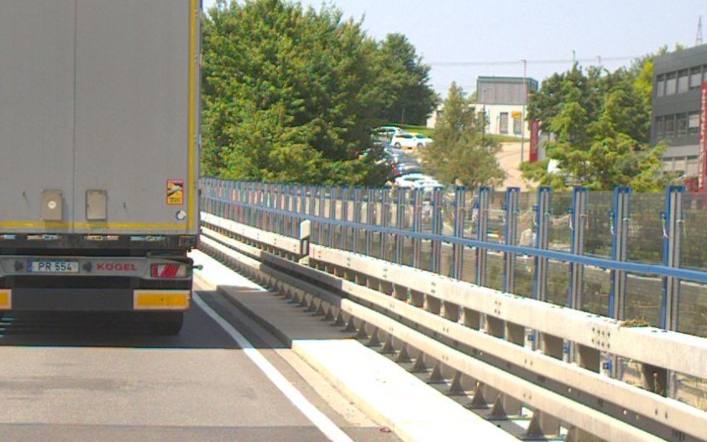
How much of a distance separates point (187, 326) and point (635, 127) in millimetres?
26463

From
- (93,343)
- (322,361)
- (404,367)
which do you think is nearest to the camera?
(404,367)

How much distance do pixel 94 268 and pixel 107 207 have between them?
64 centimetres

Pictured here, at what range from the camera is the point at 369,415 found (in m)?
20.7

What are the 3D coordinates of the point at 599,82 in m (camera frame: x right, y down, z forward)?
(4.72, -2.65, 55.59)

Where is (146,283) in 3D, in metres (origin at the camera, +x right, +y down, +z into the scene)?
(-2.13, 0.64, 29.55)

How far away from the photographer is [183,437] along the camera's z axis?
18742mm

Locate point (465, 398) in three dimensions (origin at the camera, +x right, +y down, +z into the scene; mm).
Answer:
(832, 1319, 21510)

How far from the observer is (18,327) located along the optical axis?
3072 centimetres

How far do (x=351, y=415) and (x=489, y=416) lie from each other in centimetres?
109

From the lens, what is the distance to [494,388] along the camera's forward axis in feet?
71.6

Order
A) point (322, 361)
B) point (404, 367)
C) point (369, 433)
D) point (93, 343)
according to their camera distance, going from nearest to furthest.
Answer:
1. point (369, 433)
2. point (404, 367)
3. point (322, 361)
4. point (93, 343)

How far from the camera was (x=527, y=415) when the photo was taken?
19.4 metres

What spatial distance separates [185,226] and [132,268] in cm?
70

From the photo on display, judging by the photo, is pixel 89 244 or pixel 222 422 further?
pixel 89 244

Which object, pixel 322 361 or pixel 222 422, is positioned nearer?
pixel 222 422

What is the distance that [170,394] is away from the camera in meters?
22.8

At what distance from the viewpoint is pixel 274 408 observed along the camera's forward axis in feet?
70.5

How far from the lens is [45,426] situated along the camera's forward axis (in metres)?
19.2

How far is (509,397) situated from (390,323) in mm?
9300

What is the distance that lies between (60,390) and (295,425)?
359 cm

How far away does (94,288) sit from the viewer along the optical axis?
30.2 metres

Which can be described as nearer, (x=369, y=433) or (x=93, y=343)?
(x=369, y=433)
